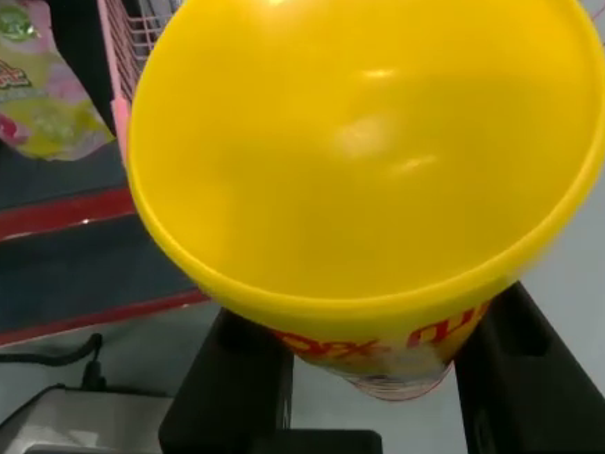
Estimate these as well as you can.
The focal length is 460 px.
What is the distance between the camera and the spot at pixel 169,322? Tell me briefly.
Relative to the camera, the spot at pixel 169,322 sits at a depth of 103.4 centimeters.

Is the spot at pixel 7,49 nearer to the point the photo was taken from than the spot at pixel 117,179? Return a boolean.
true

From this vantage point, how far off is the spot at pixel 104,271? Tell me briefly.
From where the picture was taken, the spot at pixel 104,271 is about 98.1 centimeters away.

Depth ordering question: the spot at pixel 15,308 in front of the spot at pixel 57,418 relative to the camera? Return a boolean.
false

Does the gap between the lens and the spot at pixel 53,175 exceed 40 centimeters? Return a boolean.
true

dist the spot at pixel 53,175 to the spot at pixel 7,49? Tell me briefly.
The spot at pixel 53,175 and the spot at pixel 7,49 are 17.9 centimeters apart.

